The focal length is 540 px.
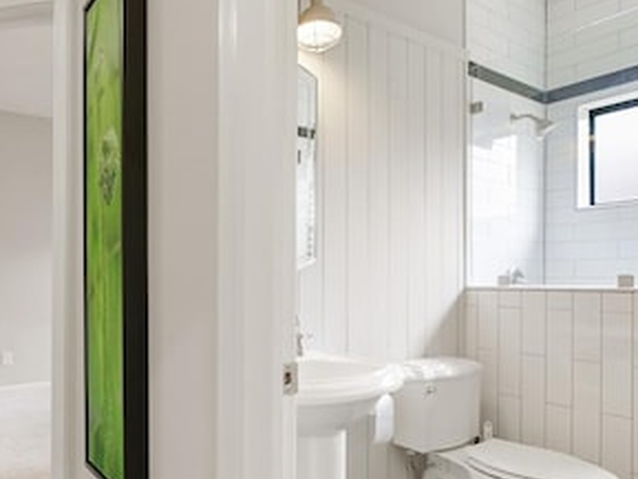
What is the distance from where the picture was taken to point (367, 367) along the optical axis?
71.9 inches

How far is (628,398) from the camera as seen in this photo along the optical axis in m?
2.31

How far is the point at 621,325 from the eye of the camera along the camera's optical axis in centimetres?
236

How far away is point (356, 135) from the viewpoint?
2.35m

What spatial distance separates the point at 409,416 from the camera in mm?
2256

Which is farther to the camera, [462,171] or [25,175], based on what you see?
[25,175]

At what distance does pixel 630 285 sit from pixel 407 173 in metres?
1.02

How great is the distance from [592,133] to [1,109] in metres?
4.47

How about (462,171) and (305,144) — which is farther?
(462,171)

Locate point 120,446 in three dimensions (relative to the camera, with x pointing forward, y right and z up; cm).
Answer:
(117, -47, -49)

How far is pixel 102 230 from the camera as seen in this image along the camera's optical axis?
135 cm

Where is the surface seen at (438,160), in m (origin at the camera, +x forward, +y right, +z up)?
(2.72, 0.53, 0.36)

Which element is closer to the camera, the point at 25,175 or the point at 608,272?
the point at 608,272

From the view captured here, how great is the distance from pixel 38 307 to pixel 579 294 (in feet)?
14.0

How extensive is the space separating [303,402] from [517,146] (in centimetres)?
223

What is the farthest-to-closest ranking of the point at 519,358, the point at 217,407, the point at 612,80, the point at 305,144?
the point at 612,80, the point at 519,358, the point at 305,144, the point at 217,407

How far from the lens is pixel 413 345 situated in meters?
2.52

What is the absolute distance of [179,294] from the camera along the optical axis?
1088mm

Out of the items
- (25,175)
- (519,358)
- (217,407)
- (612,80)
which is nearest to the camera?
(217,407)

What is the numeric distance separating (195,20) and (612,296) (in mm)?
2032

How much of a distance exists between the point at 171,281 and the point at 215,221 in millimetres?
210

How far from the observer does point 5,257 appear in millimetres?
4435

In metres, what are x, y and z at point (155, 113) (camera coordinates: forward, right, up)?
(1.20, -0.38, 0.28)
